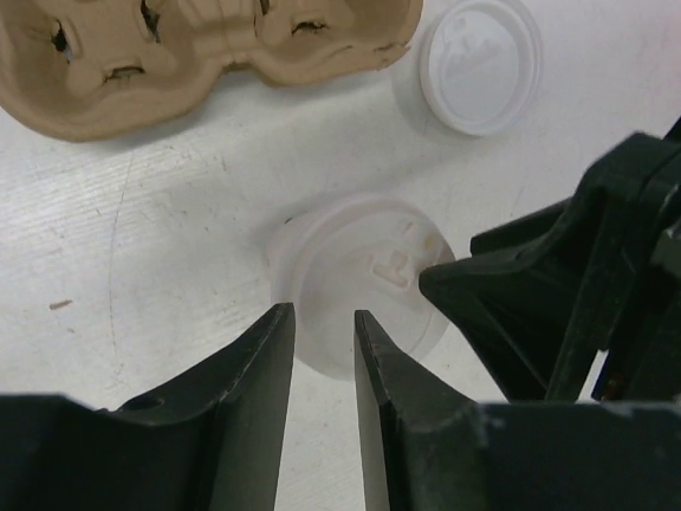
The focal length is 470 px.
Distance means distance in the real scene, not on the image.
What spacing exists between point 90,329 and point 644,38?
0.476m

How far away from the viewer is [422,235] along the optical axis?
0.675 feet

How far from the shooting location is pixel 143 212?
281 millimetres

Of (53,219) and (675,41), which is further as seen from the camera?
(675,41)

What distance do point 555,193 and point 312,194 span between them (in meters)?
0.204

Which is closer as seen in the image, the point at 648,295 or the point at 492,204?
the point at 648,295

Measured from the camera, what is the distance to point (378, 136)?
1.060ft

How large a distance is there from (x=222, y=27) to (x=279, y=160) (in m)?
0.095

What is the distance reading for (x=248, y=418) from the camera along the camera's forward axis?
0.079m

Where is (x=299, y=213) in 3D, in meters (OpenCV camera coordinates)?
(-0.027, -0.028, 0.312)

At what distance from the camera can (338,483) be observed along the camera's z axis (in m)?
0.349

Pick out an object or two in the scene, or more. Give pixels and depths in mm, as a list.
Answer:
- brown cardboard cup carrier [200, 34]: 223 mm
- loose lid [481, 57]: 328 mm

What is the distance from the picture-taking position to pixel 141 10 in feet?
0.813

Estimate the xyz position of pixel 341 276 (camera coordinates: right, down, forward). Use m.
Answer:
(0.000, 0.009, 0.197)

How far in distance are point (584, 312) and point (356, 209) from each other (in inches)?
4.06

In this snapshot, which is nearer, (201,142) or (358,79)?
(201,142)

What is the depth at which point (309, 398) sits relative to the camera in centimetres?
33.2

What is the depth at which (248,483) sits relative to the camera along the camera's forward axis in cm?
8.0
